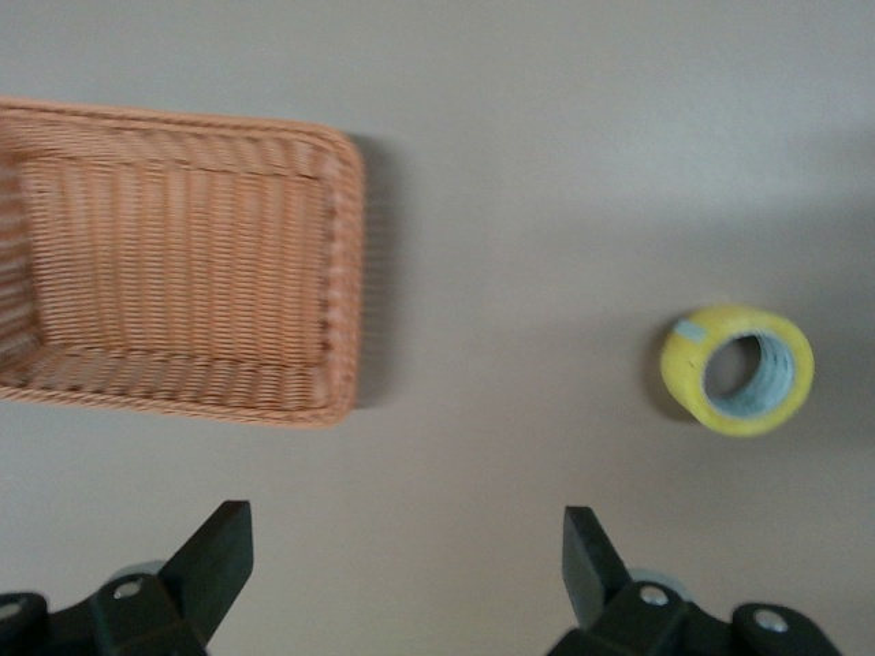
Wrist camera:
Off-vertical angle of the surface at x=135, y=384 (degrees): 27
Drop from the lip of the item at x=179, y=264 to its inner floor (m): 0.056
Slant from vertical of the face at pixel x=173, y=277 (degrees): 89
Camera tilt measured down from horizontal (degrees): 77
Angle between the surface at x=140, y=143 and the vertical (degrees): 26
